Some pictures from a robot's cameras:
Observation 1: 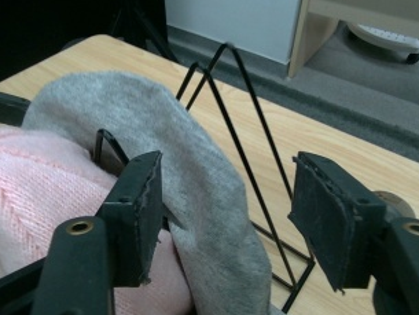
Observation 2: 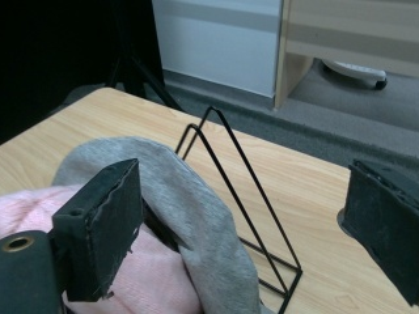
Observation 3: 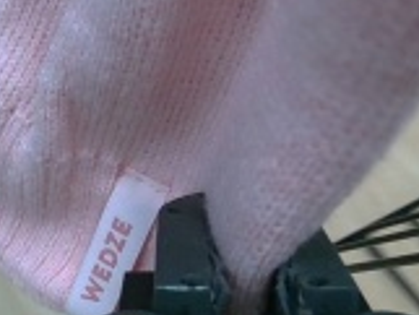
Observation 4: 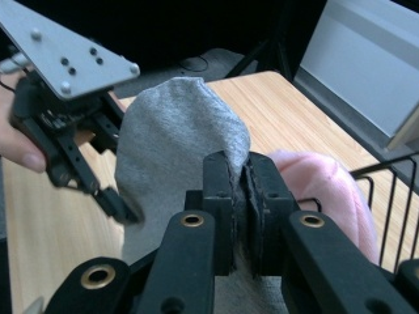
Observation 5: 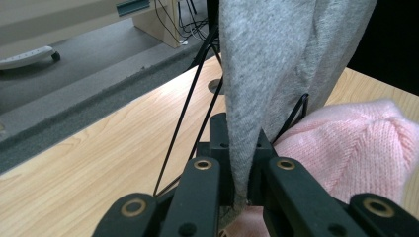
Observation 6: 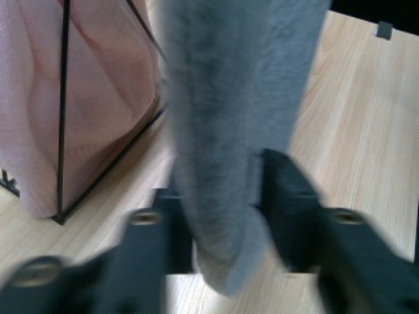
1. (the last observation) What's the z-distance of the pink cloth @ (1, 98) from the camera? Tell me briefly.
13.5 cm or so.
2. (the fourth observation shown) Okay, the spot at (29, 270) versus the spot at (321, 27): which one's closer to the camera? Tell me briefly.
The closer one is the spot at (29, 270).
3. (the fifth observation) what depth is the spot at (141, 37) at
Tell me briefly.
173.6 cm or so.
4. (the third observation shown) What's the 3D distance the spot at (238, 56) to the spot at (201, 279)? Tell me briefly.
About 3.9 cm.
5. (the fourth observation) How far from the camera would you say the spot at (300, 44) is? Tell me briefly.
Maybe 147.6 cm.
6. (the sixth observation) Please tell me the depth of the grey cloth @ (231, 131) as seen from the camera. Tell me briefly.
I'd estimate 6.9 cm.
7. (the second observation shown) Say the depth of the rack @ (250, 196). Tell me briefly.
Maybe 37.6 cm.
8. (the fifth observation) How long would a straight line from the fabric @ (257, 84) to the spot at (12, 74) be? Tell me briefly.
186.0 cm
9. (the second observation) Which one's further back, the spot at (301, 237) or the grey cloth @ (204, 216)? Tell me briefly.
The more distant is the spot at (301, 237).
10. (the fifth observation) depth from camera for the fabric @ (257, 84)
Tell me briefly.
7.1 cm.
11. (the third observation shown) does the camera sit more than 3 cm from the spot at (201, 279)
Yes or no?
yes
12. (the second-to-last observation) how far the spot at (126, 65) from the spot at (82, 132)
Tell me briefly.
Around 124.0 cm, point to point.
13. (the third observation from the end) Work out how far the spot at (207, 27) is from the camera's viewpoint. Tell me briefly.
162.7 cm from the camera.
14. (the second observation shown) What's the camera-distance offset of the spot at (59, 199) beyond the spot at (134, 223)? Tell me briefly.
by 5.0 cm
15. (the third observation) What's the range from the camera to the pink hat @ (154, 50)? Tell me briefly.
Approximately 10.0 cm.
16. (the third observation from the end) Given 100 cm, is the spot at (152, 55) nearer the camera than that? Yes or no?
no
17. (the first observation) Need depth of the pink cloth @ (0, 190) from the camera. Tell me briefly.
Estimated at 8.7 cm.
